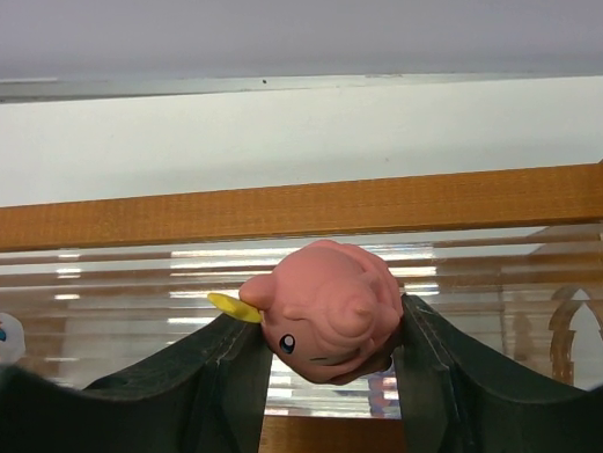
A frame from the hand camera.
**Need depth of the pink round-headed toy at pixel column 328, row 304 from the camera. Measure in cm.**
It's 10.3 centimeters away.

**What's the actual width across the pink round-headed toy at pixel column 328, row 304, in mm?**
36 millimeters wide.

